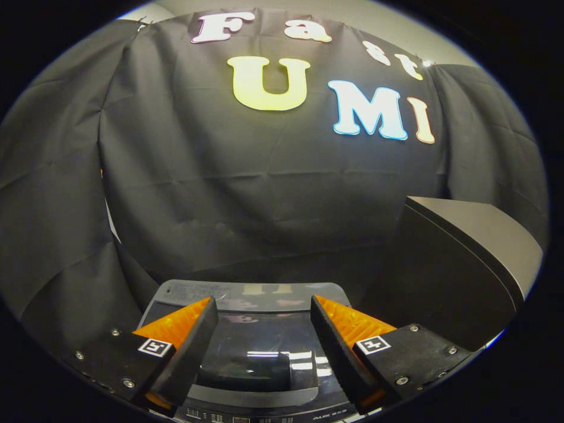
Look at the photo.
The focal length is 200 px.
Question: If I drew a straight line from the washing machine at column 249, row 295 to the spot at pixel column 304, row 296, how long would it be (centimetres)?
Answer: 10.5 cm.

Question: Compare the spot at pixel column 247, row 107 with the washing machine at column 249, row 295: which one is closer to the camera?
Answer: The washing machine at column 249, row 295.

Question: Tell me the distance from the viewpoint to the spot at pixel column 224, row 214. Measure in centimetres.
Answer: 68.6 cm.

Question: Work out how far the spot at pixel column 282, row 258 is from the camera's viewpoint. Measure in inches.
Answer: 31.4 in.

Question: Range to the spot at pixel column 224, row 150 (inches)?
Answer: 24.0 in.

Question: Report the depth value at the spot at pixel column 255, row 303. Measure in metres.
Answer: 0.316 m.

